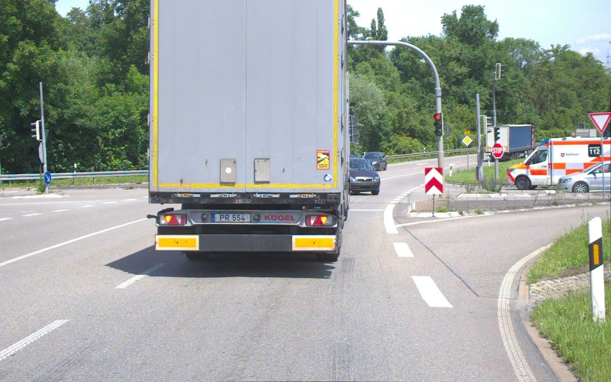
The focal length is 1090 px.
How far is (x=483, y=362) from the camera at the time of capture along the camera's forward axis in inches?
335

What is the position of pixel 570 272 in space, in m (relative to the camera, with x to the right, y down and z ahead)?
(3.44, 1.10, 14.09)

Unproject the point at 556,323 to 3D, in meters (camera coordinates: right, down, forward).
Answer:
(2.21, 1.18, 9.54)

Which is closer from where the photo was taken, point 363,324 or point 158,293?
point 363,324

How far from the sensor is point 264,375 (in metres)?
8.00

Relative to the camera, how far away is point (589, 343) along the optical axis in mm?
8212

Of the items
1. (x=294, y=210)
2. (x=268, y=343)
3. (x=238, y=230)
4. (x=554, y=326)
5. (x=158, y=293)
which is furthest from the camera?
(x=294, y=210)

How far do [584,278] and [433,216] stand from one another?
1631 centimetres

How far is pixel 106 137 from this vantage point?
7023 centimetres

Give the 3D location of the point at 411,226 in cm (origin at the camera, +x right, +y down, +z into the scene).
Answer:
(261, 95, 2632)

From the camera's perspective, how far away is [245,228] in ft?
48.2

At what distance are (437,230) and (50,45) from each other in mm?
45448

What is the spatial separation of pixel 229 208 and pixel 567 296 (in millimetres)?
5865

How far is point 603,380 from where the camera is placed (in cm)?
734

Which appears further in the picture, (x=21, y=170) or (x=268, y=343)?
(x=21, y=170)

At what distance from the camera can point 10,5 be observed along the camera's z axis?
63869 mm

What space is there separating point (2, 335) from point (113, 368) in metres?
1.91

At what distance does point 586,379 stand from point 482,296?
208 inches

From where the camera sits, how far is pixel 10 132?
2603 inches

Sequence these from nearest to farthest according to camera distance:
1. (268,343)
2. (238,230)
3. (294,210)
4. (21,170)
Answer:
1. (268,343)
2. (238,230)
3. (294,210)
4. (21,170)

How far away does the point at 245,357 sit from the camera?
8.76 m

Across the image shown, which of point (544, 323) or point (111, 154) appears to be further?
point (111, 154)

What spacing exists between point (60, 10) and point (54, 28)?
269cm
